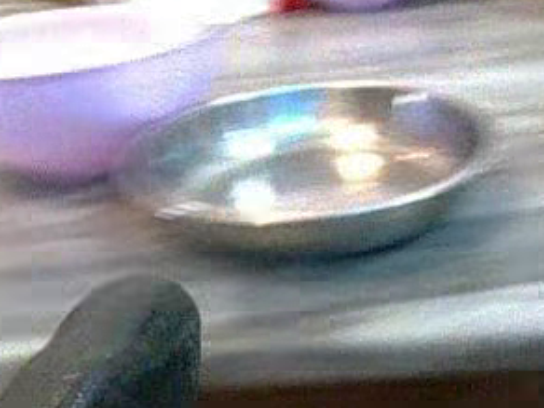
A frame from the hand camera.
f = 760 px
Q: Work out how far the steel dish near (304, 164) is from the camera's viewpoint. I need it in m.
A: The depth is 0.366 m.
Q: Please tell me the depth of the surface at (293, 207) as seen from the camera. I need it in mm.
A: 337 mm.
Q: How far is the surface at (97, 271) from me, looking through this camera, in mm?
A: The depth is 307 mm.
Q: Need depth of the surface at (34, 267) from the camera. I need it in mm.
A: 317 mm or so.
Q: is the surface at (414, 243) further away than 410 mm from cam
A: nope
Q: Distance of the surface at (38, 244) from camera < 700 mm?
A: yep
